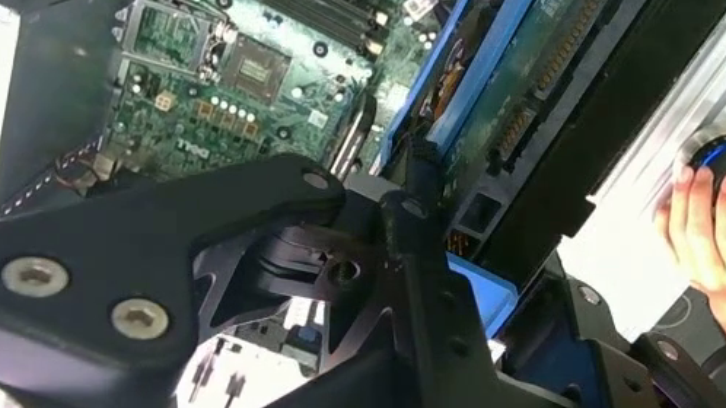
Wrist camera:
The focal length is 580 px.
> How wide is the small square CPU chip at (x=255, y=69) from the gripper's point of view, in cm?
It's about 4cm across.
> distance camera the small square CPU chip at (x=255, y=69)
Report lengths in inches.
The depth is 17in.
